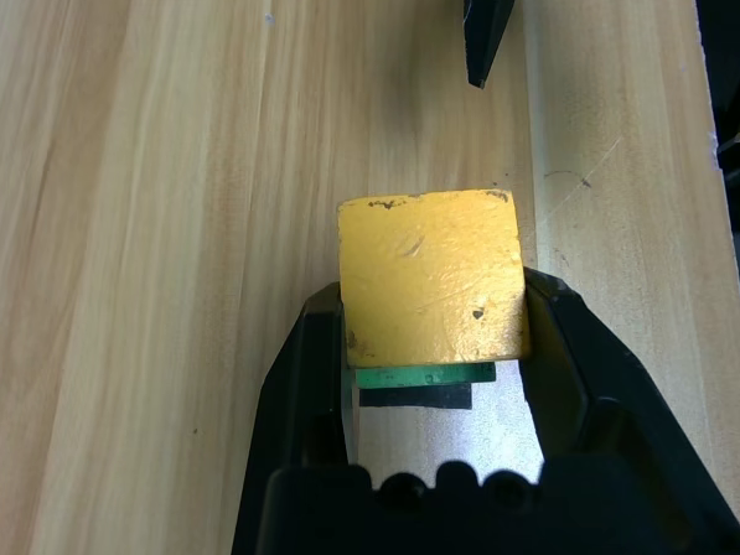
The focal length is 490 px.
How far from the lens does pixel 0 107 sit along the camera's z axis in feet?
0.842

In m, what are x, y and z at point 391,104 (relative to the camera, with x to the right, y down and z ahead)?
(0.011, -0.090, 0.253)

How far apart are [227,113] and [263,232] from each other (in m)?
0.070

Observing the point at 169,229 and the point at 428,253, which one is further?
the point at 169,229

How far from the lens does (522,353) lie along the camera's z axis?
0.106m

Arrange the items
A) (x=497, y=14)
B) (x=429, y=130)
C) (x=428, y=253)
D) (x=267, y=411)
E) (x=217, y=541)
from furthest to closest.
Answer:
1. (x=429, y=130)
2. (x=217, y=541)
3. (x=497, y=14)
4. (x=428, y=253)
5. (x=267, y=411)

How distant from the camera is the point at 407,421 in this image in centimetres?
21.5

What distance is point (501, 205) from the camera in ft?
0.367

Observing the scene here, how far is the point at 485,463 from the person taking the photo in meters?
0.210

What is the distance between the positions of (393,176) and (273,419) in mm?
180

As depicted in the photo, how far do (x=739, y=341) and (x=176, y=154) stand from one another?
0.920 ft

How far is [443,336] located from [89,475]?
0.190 m

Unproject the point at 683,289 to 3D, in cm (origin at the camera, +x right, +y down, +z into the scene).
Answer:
(14.4, 0.5, 22.3)

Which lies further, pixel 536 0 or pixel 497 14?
pixel 536 0

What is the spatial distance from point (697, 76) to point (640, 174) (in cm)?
6.5

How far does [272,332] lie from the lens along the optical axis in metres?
0.227

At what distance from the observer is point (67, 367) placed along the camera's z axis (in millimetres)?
225

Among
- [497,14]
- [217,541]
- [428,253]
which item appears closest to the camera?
[428,253]

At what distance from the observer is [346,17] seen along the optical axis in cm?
26.6

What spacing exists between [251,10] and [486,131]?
0.148 m

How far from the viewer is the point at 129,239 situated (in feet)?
0.786

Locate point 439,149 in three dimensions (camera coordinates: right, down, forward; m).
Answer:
(0.035, -0.065, 0.246)

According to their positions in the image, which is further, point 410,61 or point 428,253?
point 410,61
